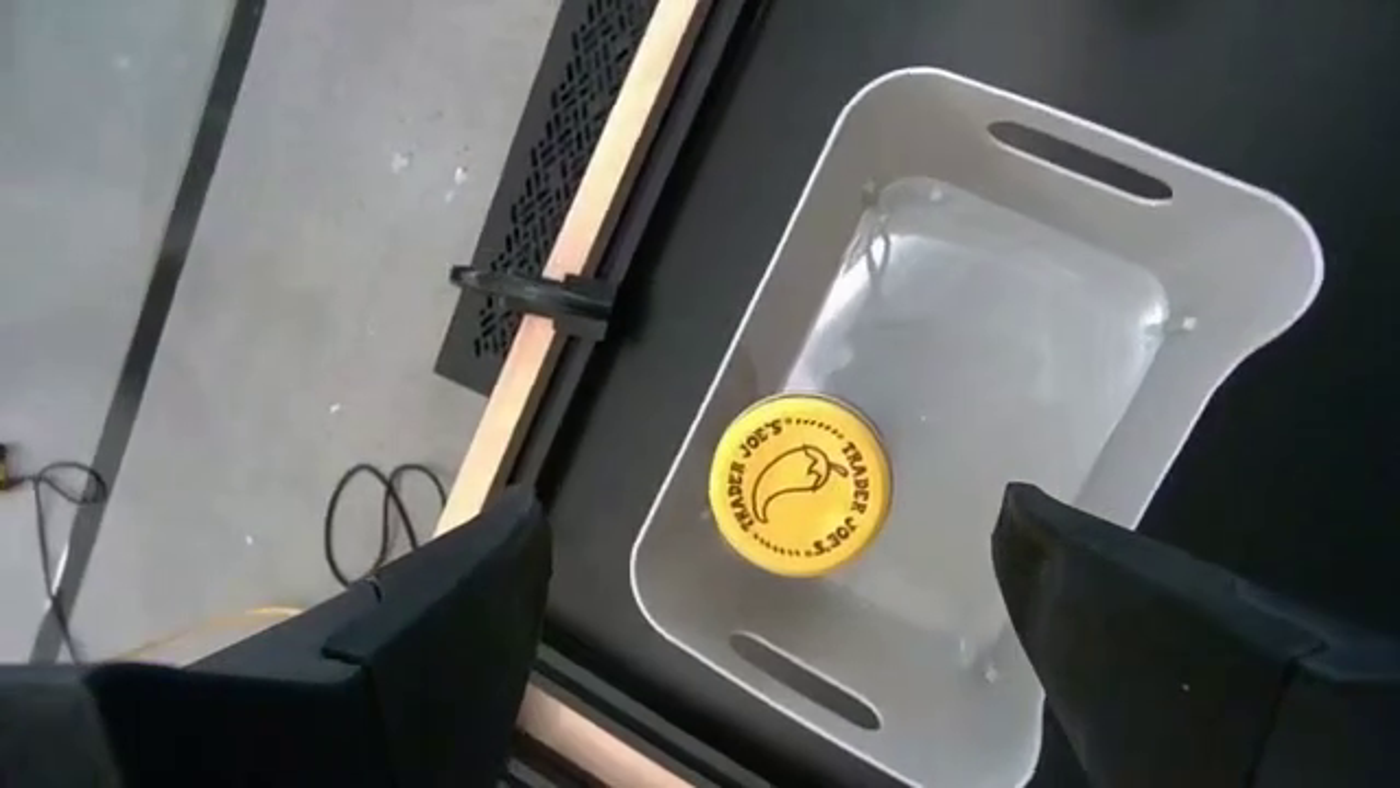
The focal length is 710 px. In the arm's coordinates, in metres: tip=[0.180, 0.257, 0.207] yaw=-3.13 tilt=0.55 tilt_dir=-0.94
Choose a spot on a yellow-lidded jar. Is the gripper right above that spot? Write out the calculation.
Yellow-lidded jar: pixel (799, 482)
Where the gripper would land: (847, 506)
Error right in the image ≈ -0.012 m
Error up in the image ≈ 0.006 m
Image right, in the arm's axes = (cos(yaw), sin(yaw)) = (cos(-3.13), sin(-3.13)) = (-1.000, -0.012)
Image up, in the arm's axes = (-sin(yaw), cos(yaw)) = (0.012, -1.000)
Move = error right * image right + error up * image up = -0.012 * (-1.000, -0.012) + 0.006 * (0.012, -1.000) = (0.012, -0.006) m
Goal = tip + move = (0.180, 0.257) + (0.012, -0.006) = (0.192, 0.251) m
Distance to move = sqrt(0.012^2 + (-0.006)^2) = 0.013 m
Lined up (within 0.02 m)? 0.013 < 0.02, so yes
